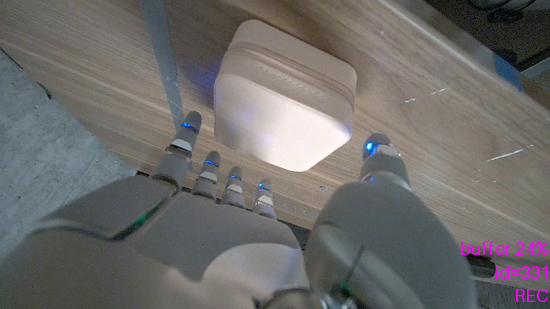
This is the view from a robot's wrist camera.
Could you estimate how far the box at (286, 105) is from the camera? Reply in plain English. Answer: The depth of the box at (286, 105) is 11.6 cm.
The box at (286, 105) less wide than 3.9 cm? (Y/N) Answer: N.
